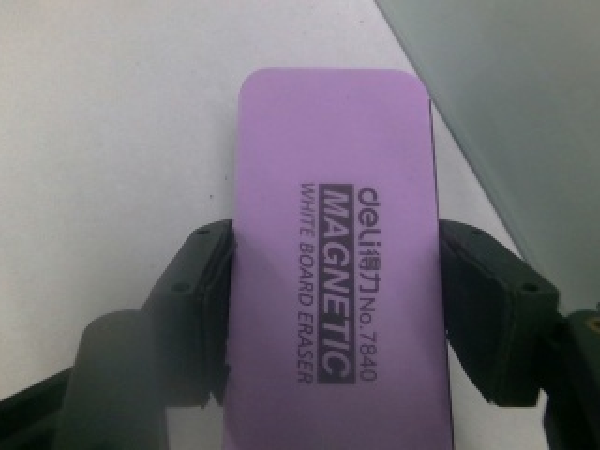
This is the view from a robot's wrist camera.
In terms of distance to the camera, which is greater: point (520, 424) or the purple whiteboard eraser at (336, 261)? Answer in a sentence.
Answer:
Measured from the camera, the farther of point (520, 424) and the purple whiteboard eraser at (336, 261) is point (520, 424).
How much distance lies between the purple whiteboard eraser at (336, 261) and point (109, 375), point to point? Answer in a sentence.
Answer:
Measured point to point, the purple whiteboard eraser at (336, 261) and point (109, 375) are 4.5 centimetres apart.
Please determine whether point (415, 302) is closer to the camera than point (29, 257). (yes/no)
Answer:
yes
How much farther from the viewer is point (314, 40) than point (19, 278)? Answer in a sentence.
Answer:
Measured from the camera, point (314, 40) sits behind point (19, 278) by 2.2 centimetres.
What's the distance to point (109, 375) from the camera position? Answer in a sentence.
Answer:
By my estimate, point (109, 375) is 5.5 centimetres from the camera.
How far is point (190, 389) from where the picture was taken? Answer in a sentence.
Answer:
By my estimate, point (190, 389) is 7.2 centimetres from the camera.
